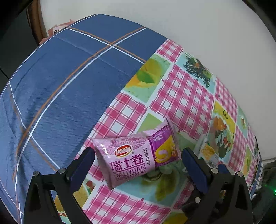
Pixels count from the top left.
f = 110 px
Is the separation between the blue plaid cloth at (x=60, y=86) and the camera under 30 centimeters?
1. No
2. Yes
2
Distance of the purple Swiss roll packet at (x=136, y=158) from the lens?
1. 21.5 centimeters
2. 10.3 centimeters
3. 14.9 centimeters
2
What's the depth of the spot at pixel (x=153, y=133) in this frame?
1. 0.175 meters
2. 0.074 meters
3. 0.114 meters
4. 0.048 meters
3
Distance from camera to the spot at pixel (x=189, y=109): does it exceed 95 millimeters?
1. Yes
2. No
1
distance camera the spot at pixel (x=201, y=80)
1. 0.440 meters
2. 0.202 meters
2
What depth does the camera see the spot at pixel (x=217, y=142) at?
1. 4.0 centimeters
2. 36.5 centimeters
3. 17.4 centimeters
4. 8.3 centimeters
3
